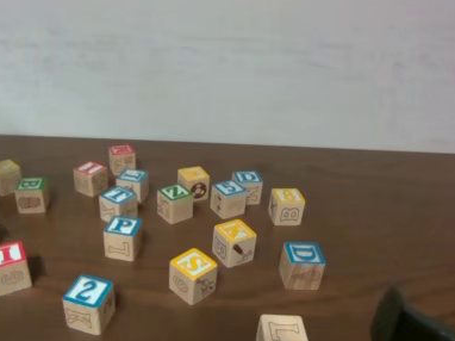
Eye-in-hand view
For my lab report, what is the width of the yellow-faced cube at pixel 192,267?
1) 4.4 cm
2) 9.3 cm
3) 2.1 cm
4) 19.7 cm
1
